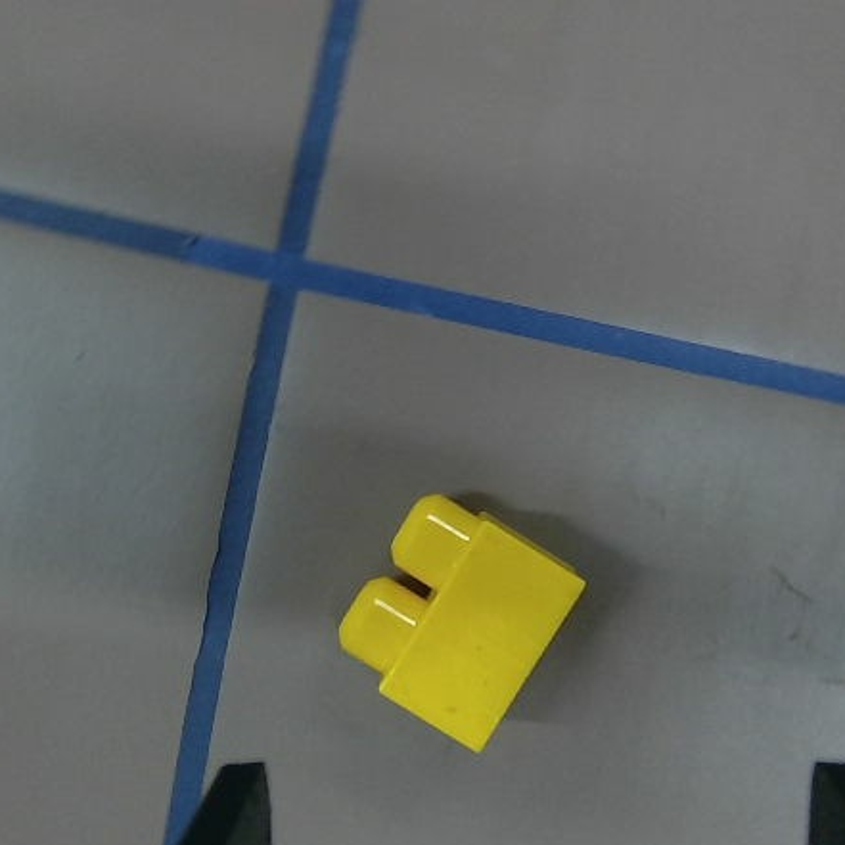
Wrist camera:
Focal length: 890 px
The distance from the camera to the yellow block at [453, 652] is 0.270 metres.
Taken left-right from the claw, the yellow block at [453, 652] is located 0.020 metres to the left.
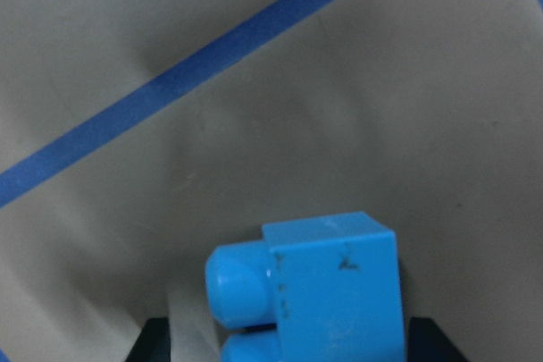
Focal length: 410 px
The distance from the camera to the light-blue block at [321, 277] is 0.120 metres.
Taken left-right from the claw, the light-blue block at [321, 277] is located 0.005 metres to the right.
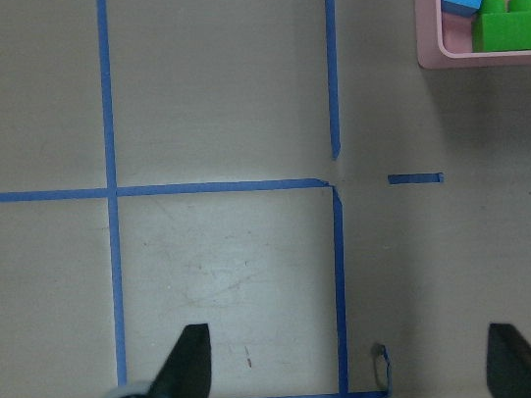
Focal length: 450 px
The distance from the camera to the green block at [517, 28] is 0.459 metres.
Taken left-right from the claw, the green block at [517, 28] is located 0.191 metres to the right.
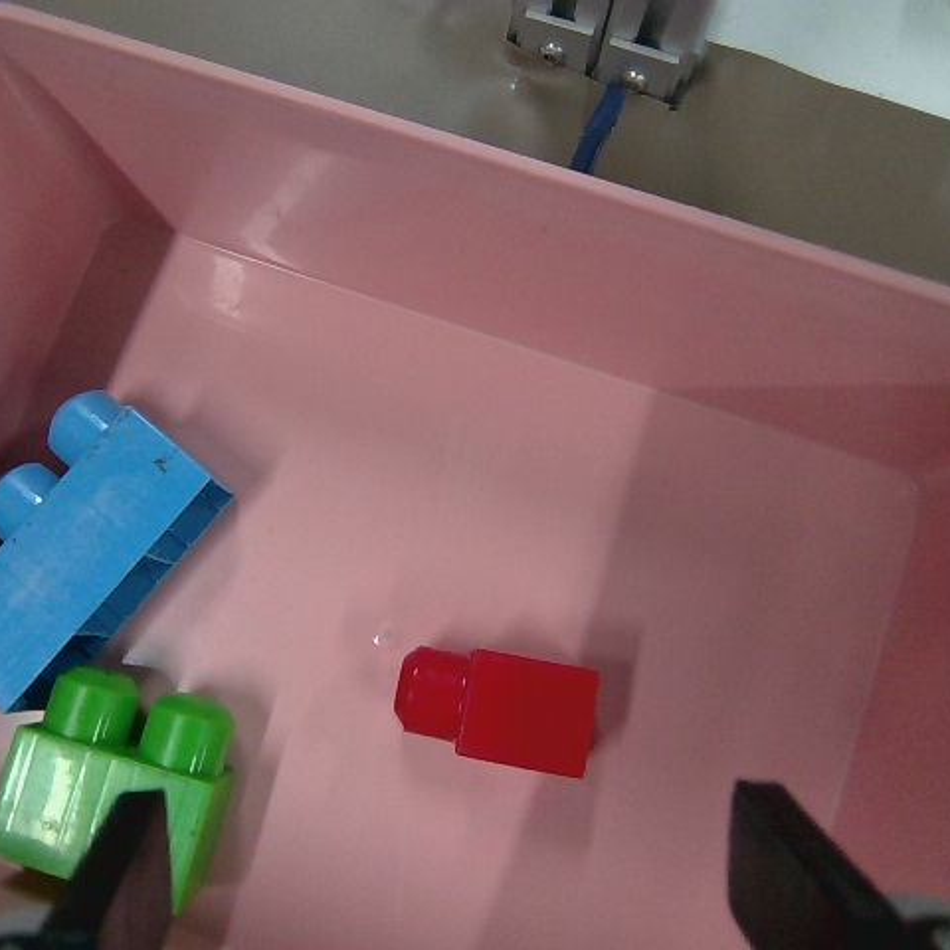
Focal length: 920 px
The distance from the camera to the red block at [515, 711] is 0.266 metres.
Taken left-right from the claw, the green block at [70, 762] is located 0.104 metres to the left.
